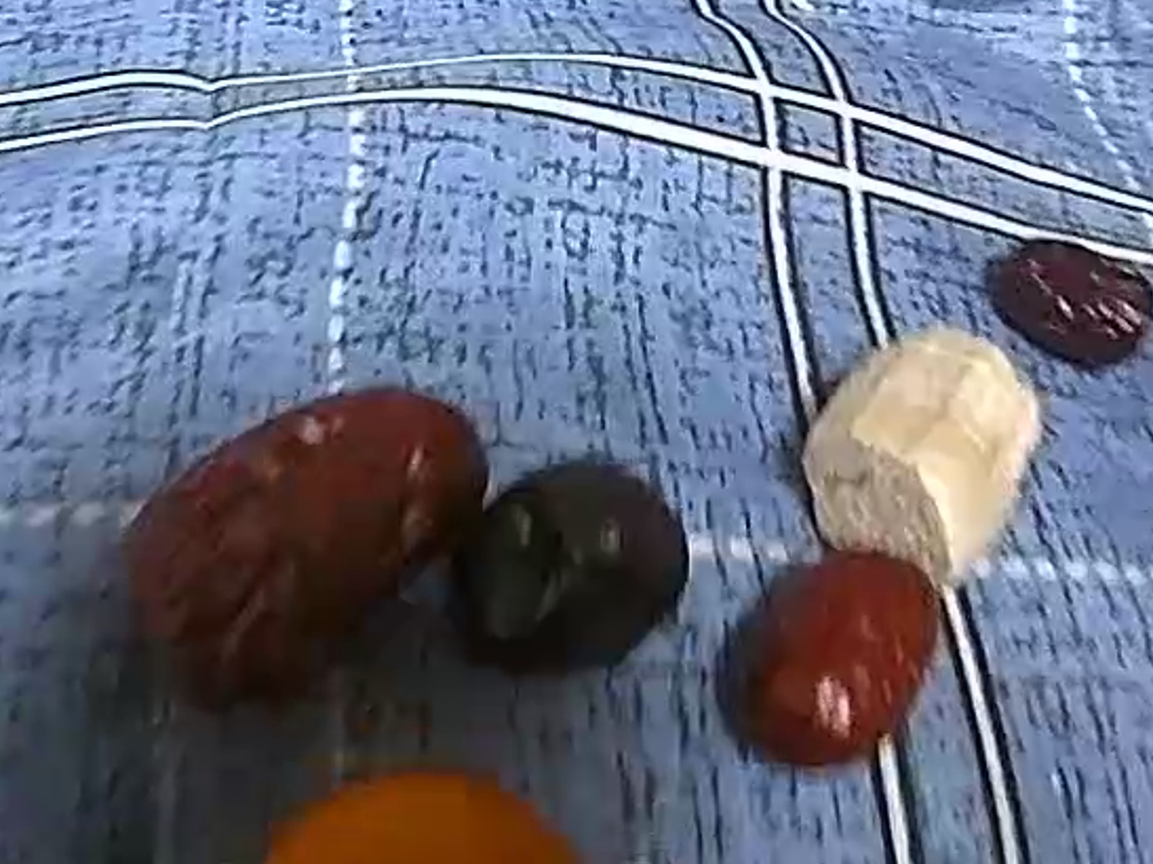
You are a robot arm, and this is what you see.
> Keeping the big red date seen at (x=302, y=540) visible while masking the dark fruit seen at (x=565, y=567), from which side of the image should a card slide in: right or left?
Right
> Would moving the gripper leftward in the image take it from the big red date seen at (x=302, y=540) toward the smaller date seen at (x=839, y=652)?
No
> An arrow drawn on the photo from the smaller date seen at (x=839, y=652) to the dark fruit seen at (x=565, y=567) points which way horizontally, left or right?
Left
